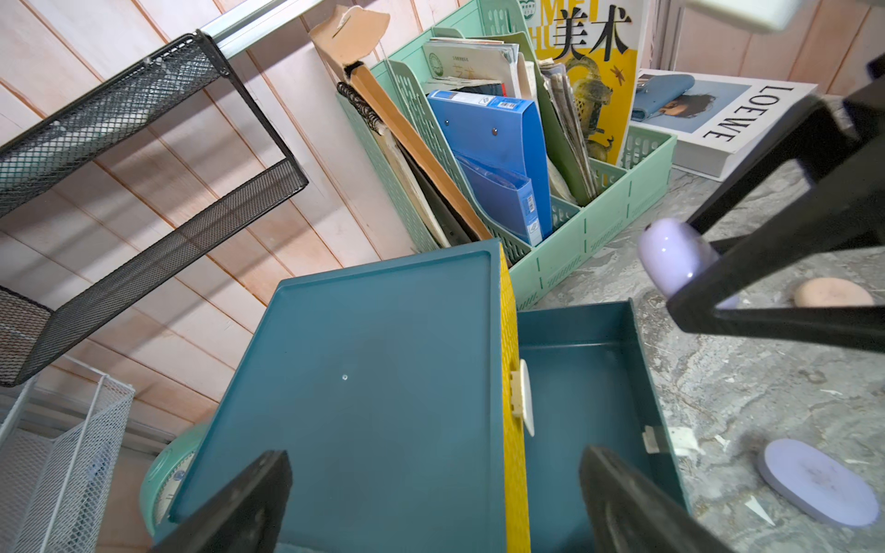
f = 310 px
Operator: Is the lilac earphone case at (670, 257) left or right of the gripper, and by how much? Reply in plain English.
Robot: My estimate is 9.7cm right.
Operator: Vertical offset of the lilac earphone case at (670, 257) w.r.t. gripper axis, tool frame. Reply in plain English.
Robot: Go 3.9cm up.
